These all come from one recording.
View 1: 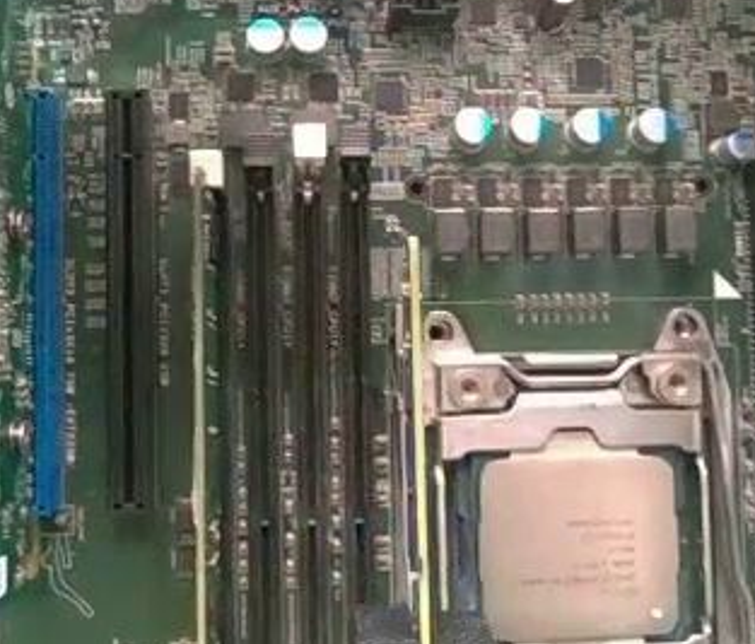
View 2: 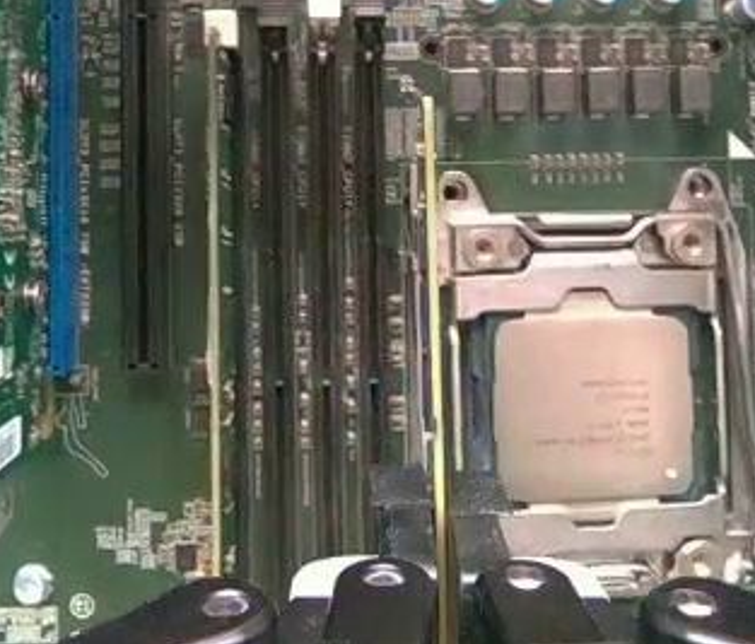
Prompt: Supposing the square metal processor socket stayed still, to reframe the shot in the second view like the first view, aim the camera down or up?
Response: up

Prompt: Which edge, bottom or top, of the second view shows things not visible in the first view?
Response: bottom

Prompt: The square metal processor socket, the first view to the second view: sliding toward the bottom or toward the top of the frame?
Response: toward the top

